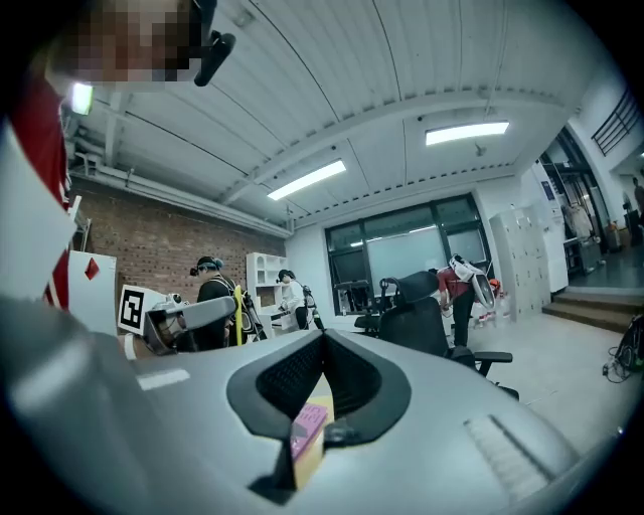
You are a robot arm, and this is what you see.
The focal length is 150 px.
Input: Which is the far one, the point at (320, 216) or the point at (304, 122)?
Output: Of the pair the point at (320, 216) and the point at (304, 122), the one farther out is the point at (320, 216).
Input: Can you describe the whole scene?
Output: The room has a white ribbed ceiling with bright strip lights, a brick wall on the left and large dark-framed windows at the back. Several people stand around, some wearing equipment on their backs, and a black office chair sits near the middle. Pale lockers and a few steps are on the right, and the black jaws of the gripper are in the foreground.
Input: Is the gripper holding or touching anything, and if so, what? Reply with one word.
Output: Book
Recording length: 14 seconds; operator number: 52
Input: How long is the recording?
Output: The recording is 14 seconds long.
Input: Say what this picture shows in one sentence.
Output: A wide-angle gripper camera looks across a grey surface into a workshop-like room where several people are standing and working.
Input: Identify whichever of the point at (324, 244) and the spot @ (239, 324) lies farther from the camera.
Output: Of the point at (324, 244) and the spot @ (239, 324), the more distant from the viewpoint is the point at (324, 244).
